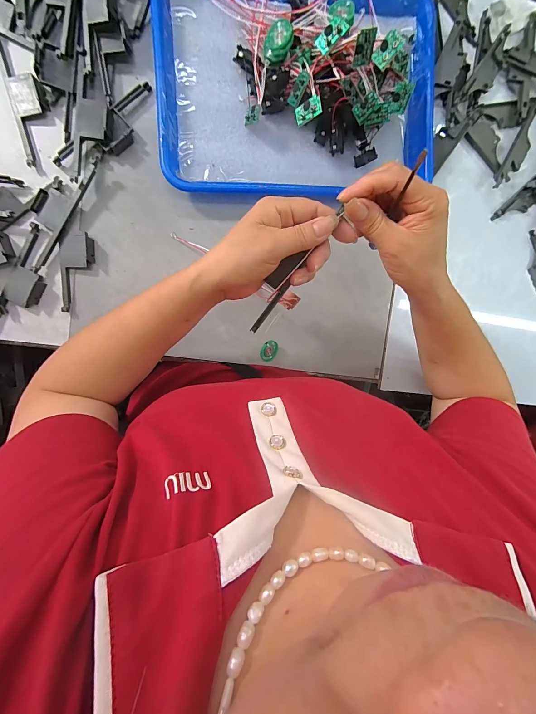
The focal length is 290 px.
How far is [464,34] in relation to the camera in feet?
1.247

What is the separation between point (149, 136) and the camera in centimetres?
34.2

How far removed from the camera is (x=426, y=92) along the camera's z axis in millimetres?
362

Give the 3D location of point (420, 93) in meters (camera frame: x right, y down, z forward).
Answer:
(0.194, -0.336, 0.366)

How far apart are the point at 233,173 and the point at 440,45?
1.083ft

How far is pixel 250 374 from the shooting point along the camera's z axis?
0.352m

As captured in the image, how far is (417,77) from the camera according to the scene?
37.0 centimetres

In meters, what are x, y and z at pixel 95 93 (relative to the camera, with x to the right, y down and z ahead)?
(-0.190, -0.291, 0.319)

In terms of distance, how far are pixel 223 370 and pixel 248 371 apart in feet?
0.101

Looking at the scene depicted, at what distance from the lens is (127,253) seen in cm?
35.1

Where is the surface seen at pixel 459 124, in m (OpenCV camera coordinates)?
(0.256, -0.311, 0.386)

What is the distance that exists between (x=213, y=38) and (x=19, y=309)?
0.386 metres

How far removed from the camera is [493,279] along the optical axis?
0.435 metres

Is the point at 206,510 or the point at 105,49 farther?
the point at 105,49

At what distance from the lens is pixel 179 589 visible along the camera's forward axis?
0.150 metres

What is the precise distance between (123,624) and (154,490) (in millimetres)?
67

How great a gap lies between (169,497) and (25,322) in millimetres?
296

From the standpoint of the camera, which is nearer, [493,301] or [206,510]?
[206,510]

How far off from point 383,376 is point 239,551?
12.65 inches

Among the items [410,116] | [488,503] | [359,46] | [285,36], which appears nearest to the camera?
[488,503]

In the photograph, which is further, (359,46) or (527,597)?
(359,46)

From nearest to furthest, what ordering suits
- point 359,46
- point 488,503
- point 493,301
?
point 488,503, point 359,46, point 493,301

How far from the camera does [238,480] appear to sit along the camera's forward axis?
20.6 cm
